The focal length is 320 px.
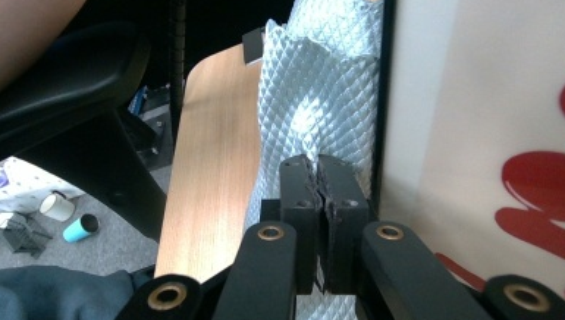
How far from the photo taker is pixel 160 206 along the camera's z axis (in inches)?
13.82

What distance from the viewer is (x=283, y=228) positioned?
0.233 feet

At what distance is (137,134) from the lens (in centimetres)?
130.1

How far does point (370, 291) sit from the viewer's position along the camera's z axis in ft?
0.237

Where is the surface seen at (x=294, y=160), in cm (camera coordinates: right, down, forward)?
(0.4, 0.0, 9.9)

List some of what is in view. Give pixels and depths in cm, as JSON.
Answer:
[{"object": "quilted cloth", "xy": [313, 84], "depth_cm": 9.7}]

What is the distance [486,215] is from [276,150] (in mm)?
67

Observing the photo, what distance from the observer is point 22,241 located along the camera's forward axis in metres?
1.245

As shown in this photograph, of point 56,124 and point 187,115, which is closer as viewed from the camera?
point 56,124

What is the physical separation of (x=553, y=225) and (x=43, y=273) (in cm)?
33.8

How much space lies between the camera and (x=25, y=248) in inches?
48.89

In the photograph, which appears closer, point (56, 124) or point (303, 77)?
point (303, 77)

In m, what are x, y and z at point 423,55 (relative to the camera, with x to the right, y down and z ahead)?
(0.028, -0.021, 0.063)

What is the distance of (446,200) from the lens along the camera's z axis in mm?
78

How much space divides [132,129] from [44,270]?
111.5 cm

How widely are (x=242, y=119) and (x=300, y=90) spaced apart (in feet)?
0.554

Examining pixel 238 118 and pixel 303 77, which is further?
pixel 238 118

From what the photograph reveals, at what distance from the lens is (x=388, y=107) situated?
0.077m
